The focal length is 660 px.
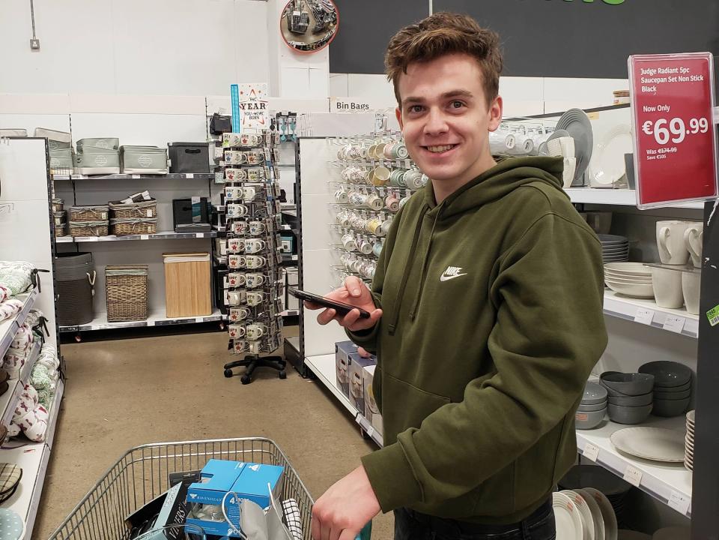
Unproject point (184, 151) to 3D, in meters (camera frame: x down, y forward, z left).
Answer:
(-1.18, 6.60, 1.75)

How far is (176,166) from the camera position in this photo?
6.62 metres

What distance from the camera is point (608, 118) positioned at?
10.2 ft

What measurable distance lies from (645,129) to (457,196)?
1.37 ft

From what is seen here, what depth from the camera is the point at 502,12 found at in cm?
843

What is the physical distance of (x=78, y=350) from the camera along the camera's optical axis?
6176 millimetres

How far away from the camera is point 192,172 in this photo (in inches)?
262

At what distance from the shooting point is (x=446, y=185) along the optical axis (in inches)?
52.4

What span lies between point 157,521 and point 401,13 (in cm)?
730

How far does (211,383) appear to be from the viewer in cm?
518

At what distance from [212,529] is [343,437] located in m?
2.41

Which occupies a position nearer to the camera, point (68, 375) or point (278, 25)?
point (68, 375)

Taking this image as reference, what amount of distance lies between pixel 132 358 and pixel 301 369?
1.67 metres

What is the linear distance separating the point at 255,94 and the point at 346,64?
293 centimetres

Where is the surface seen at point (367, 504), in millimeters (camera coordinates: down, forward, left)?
(362, 1019, -12)

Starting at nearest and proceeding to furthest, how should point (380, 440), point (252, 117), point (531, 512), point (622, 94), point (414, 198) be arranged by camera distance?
point (531, 512)
point (414, 198)
point (622, 94)
point (380, 440)
point (252, 117)

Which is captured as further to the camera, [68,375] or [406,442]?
[68,375]

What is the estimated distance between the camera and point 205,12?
723cm

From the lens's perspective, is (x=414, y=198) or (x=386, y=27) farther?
(x=386, y=27)

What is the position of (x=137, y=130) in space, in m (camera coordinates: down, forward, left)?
(-1.44, 6.82, 2.30)

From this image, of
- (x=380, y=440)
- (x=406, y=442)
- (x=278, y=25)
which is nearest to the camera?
(x=406, y=442)

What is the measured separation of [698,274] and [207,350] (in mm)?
4855

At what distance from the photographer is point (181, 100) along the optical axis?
6898 mm
